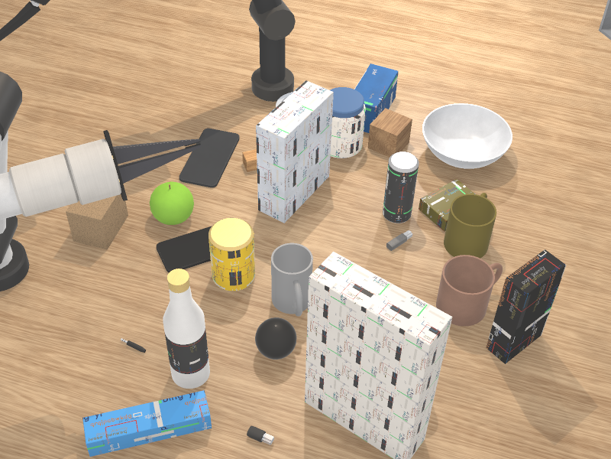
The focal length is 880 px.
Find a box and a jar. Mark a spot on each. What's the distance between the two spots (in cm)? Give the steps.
Box: at (525, 305), depth ≈ 129.9 cm
Jar: at (347, 122), depth ≈ 166.0 cm
Offset in the image plane ≈ 39.7 cm
Depth offset = 166.0 − 129.9 = 36.1 cm
Distance = √(offset in the image plane² + depth offset²) = √(39.7² + 36.1²) = 53.7 cm
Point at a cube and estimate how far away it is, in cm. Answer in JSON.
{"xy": [250, 160], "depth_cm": 168.1}
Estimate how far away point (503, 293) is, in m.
1.319
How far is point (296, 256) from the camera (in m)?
1.456
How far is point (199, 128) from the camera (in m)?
1.786
